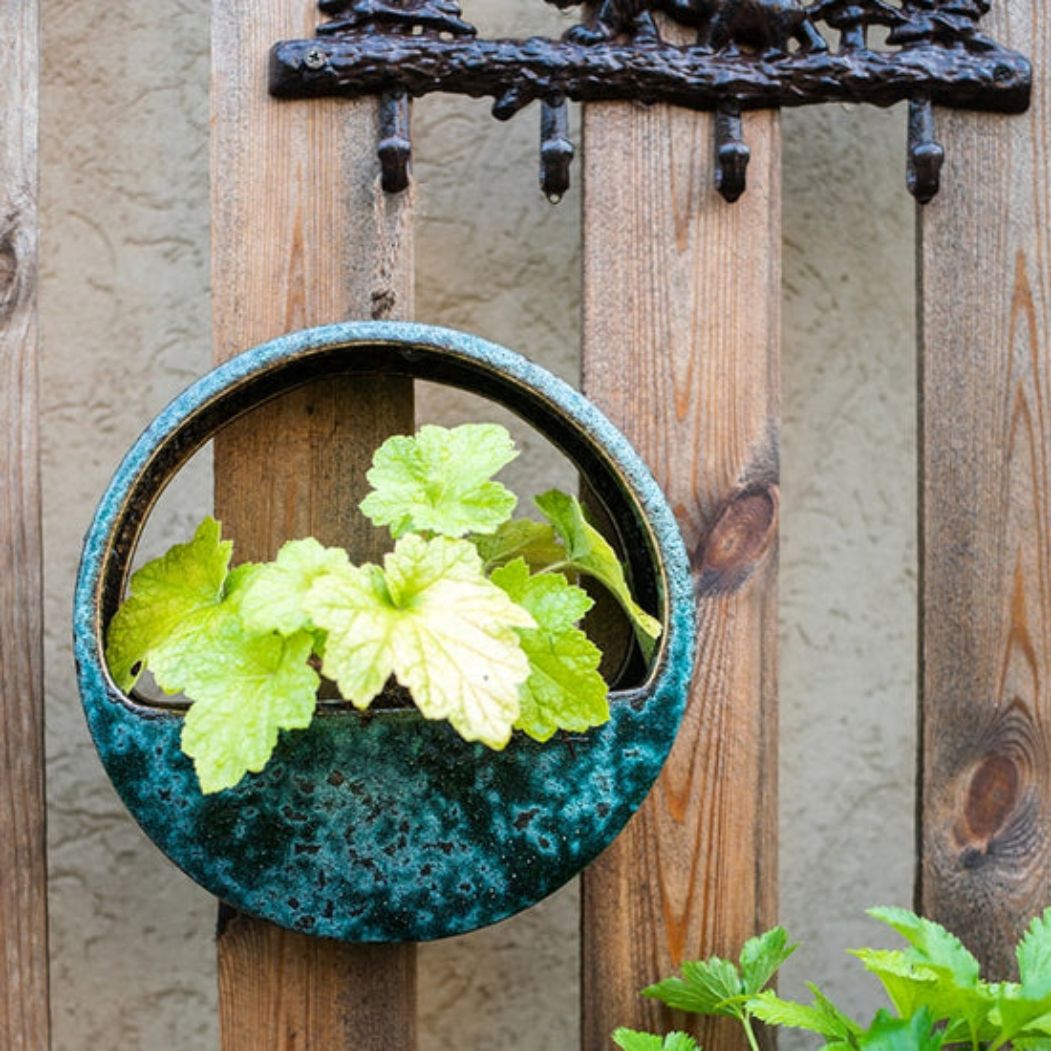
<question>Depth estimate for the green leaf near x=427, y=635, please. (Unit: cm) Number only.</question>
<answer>71.4</answer>
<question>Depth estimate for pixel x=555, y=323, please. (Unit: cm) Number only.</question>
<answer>109.0</answer>
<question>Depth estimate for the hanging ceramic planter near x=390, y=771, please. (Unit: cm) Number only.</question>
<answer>84.3</answer>
